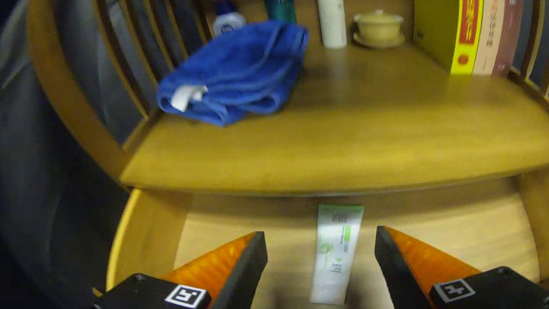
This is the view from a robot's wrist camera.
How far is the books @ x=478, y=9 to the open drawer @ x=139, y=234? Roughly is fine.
about 55 cm
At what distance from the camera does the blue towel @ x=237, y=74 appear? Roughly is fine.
about 25 cm
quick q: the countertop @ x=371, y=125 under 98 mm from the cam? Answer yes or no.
no
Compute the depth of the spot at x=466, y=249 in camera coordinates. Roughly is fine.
about 19 cm
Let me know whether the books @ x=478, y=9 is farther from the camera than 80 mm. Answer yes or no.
yes
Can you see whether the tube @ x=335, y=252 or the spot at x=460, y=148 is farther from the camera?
the tube @ x=335, y=252
